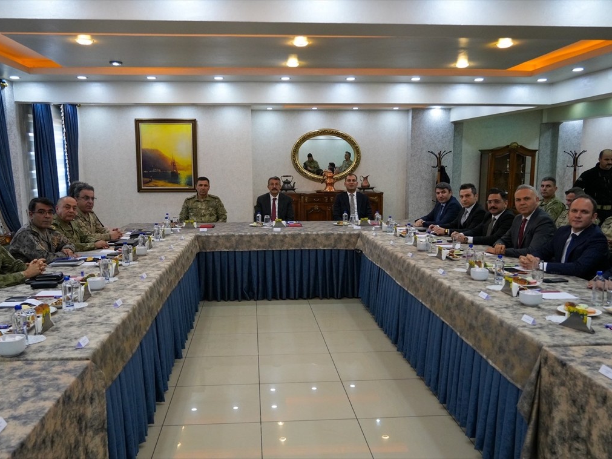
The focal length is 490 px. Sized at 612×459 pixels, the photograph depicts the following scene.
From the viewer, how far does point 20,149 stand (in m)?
6.78

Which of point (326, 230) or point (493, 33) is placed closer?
point (493, 33)

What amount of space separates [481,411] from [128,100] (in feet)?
20.8

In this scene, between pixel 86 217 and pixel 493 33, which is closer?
pixel 493 33

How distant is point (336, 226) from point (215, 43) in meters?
2.37

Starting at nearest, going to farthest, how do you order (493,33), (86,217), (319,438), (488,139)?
(319,438), (493,33), (86,217), (488,139)

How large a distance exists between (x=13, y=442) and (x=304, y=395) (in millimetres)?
2058

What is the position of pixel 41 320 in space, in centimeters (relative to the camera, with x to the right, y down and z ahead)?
(-113, 39, 210)

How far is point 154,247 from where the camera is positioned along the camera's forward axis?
432 cm

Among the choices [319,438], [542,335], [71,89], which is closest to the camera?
[542,335]

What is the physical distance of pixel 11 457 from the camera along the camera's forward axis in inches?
48.6

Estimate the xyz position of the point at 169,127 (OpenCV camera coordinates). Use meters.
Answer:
(-2.25, -1.67, 8.09)

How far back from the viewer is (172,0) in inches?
135

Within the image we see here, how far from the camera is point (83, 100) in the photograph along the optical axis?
273 inches

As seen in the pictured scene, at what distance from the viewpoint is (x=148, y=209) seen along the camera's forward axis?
837cm

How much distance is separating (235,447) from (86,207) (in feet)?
11.1

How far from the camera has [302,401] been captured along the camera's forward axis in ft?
10.0

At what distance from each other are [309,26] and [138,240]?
7.73ft

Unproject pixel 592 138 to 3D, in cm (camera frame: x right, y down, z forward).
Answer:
(635, -201, 1085)

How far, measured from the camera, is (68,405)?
1612mm

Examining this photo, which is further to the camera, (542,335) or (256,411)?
(256,411)

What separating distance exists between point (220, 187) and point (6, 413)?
22.8 feet

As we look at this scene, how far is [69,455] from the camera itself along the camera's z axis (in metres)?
1.59
